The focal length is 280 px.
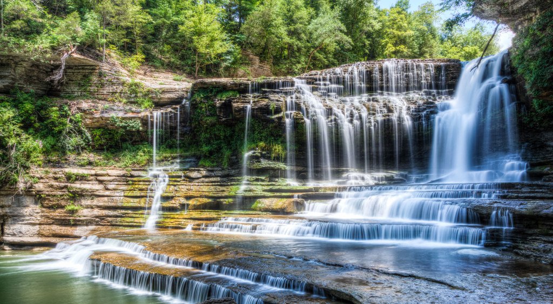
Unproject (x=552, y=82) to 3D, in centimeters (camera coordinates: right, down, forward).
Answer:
(1133, -287, 1154)

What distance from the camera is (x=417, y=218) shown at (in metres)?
9.20

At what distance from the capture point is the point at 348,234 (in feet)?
27.3

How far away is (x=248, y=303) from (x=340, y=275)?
5.27 feet

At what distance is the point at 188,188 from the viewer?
531 inches

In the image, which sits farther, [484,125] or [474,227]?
[484,125]

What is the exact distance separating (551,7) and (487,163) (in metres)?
7.18

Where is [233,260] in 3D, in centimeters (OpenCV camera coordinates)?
(-94, 233, 607)

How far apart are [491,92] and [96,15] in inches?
955

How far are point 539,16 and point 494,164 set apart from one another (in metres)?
6.77

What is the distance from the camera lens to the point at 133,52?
23469 millimetres

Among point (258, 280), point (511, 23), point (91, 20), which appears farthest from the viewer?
point (91, 20)

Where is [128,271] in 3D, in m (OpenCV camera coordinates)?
(-3.42, 2.77, 6.50)

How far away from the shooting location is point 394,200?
10.0 metres

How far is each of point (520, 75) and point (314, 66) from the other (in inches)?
644

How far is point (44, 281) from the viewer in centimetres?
745

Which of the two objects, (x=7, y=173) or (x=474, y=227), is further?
(x=7, y=173)

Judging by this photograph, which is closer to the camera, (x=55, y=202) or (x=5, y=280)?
(x=5, y=280)

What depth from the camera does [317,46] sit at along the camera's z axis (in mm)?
25484

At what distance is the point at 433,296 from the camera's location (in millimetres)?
3752

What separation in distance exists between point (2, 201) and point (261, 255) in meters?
12.4

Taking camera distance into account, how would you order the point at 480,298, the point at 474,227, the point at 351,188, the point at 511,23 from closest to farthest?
the point at 480,298 < the point at 474,227 < the point at 351,188 < the point at 511,23

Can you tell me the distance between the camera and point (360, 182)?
15.0 m
